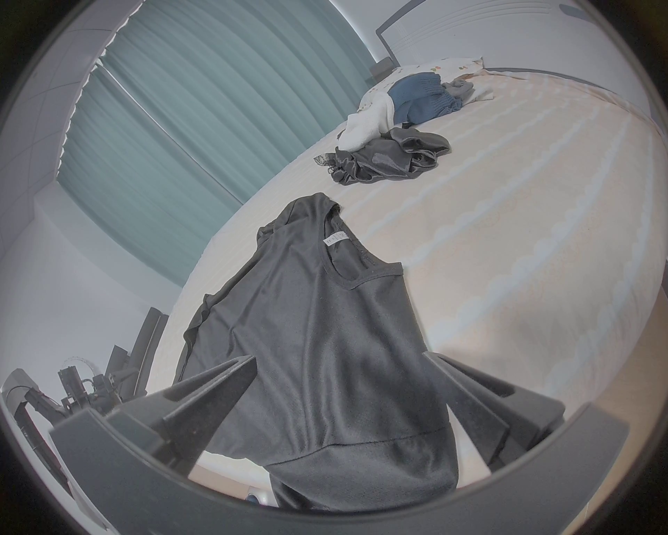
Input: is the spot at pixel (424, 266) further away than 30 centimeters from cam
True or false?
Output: False
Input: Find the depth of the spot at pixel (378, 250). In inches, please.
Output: 8.0
